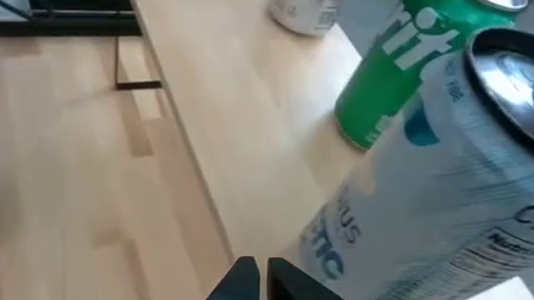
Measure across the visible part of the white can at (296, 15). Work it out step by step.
Real size ~ 5.6 cm
Opposite edges: (271, 15), (336, 15)
Size in pixels = 336 - 271 = 65 px
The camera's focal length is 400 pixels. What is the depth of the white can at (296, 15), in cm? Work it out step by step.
Depth = focal length * real size / size in pixels = 400 * 5.6 / 65 = 34.5 cm
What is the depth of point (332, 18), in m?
0.347
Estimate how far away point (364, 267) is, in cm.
13.7
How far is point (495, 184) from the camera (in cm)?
9.6
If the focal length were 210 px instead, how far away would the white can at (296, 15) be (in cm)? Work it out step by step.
Depth = focal length * real size / size in pixels = 210 * 5.6 / 65 = 18.1 cm
